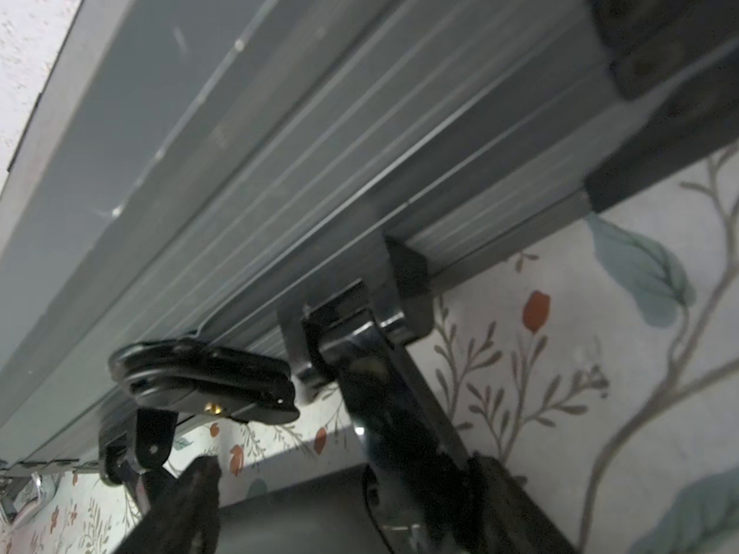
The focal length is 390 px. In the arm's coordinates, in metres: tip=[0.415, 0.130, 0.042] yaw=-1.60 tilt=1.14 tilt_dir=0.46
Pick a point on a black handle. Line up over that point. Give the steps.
Black handle: pixel (321, 529)
Spot straight below the gripper: (356, 482)
Gap right in the picture ≈ -0.014 m
Gap up in the picture ≈ -0.010 m
Picture right, in the arm's axes = (cos(yaw), sin(yaw)) = (cos(-1.60), sin(-1.60)) = (-0.029, -1.000)
Picture up, in the arm's axes = (-sin(yaw), cos(yaw)) = (1.000, -0.029)
Move = gap right × picture right + gap up × picture up = -0.014 × (-0.029, -1.000) + (-0.010) × (1.000, -0.029) = (-0.010, 0.014) m
Goal = tip + move = (0.415, 0.130) + (-0.010, 0.014) = (0.405, 0.144) m
Length of the move = √((-0.010)² + 0.014²) = 0.017 m
Lined up already (within 0.02 m)? 0.017 < 0.02, so yes
